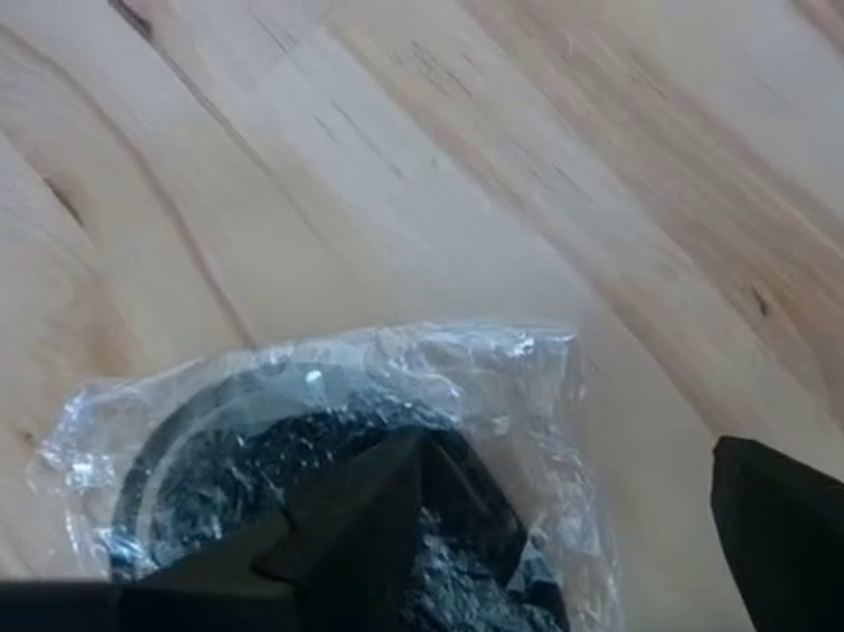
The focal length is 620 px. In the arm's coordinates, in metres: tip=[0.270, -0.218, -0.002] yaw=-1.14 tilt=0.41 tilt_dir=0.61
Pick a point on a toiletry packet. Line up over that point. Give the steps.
Toiletry packet: at (258, 452)
Spot straight below the gripper: (569, 448)
Error right in the picture: about -0.058 m
Error up in the picture: about -0.001 m
Picture right, in the arm's axes = (cos(yaw), sin(yaw)) = (cos(-1.14), sin(-1.14)) = (0.418, -0.909)
Picture up, in the arm's axes = (-sin(yaw), cos(yaw)) = (0.909, 0.418)
Move = error right * picture right + error up * picture up = -0.058 * (0.418, -0.909) + (-0.001) * (0.909, 0.418) = (-0.025, 0.052) m
Goal = tip + move = (0.270, -0.218) + (-0.025, 0.052) = (0.245, -0.166) m
Length of the move = sqrt((-0.025)^2 + 0.052^2) = 0.058 m
Lined up already (within 0.02 m)? 0.058 >= 0.02, so no
